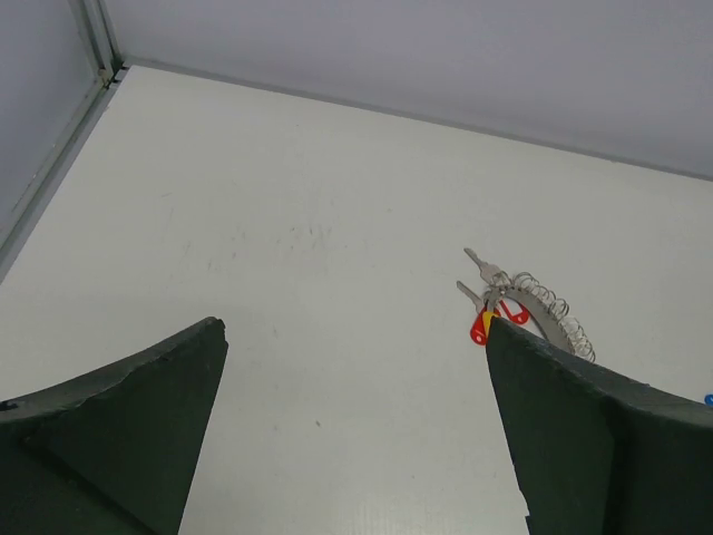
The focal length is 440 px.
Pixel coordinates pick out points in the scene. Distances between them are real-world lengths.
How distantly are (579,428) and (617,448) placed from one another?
0.041ft

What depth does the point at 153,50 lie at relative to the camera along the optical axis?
57.8 cm

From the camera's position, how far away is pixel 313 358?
39.7 cm

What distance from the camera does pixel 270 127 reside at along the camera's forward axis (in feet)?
1.81

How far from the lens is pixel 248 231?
18.03 inches

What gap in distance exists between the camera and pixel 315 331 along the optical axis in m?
0.41

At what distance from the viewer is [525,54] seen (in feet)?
1.82

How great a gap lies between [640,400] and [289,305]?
362 millimetres

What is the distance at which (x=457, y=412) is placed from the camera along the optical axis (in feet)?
1.29

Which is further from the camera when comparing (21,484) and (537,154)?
(537,154)

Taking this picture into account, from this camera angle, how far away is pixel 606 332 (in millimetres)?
476

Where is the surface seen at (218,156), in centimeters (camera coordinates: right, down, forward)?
(-16.1, -13.4, 50.7)

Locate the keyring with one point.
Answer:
[546, 307]

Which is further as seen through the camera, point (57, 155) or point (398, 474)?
point (57, 155)

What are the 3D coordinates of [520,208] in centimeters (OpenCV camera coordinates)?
(20.9, -8.0, 55.7)

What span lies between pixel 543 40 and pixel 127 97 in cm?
52.0

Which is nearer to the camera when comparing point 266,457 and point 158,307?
point 266,457

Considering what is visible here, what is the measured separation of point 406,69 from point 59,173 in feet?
1.43
